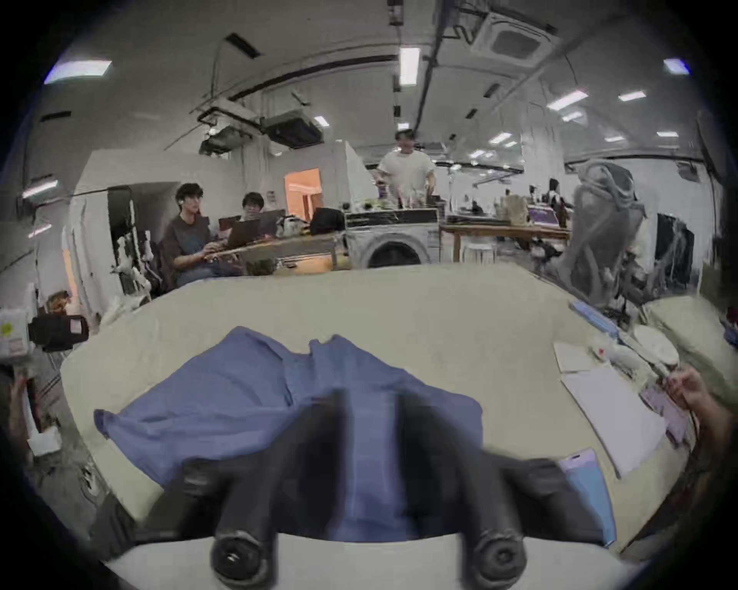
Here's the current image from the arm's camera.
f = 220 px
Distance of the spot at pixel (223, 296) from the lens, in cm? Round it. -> 85
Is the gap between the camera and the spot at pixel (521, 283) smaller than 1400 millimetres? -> Yes
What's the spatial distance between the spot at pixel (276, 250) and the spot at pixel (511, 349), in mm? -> 1335
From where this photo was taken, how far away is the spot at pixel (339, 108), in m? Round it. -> 5.81
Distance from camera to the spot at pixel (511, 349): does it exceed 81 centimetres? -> No
